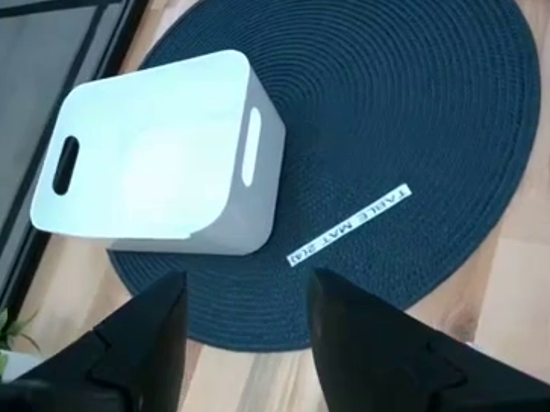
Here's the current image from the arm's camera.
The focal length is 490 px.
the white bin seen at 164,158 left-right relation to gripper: left
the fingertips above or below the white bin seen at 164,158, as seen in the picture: below
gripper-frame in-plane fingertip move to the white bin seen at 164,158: left by 49 mm, down by 57 mm
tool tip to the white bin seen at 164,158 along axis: 348 mm
